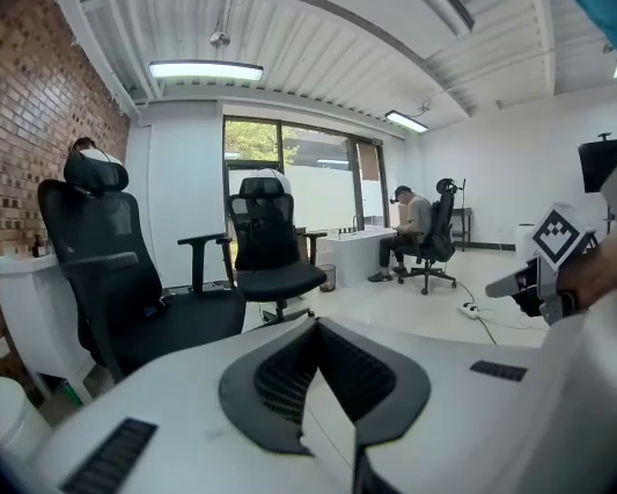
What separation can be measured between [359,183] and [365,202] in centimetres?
41.8

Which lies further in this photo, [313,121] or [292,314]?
[313,121]

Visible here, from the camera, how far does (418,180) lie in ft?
11.39

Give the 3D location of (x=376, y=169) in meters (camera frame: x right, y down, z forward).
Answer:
(1.576, -1.751, 3.611)

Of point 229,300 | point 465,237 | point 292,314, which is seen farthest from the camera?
point 465,237

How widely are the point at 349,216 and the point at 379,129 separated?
78.79 inches

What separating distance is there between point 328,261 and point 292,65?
8.726 ft

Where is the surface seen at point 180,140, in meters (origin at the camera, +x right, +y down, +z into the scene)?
(-1.774, -1.400, 1.811)

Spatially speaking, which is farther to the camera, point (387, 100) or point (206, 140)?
point (387, 100)

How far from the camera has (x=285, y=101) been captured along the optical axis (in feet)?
7.19

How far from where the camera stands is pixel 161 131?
166.9cm

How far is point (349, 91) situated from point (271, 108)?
1.30 m

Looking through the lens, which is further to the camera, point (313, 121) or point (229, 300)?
point (313, 121)

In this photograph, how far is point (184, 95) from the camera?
160.4 cm

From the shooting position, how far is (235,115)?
225.5 centimetres

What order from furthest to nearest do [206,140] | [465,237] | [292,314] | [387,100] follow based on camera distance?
[465,237]
[387,100]
[206,140]
[292,314]

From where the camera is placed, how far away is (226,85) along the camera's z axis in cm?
179.0

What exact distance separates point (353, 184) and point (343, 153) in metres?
0.69

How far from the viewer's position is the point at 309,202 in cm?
303.0

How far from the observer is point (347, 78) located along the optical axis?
1.84 metres

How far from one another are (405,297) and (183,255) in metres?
2.71

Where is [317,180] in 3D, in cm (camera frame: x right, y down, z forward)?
(16.9, -122.3, 305.4)

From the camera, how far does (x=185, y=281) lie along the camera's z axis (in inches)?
83.64
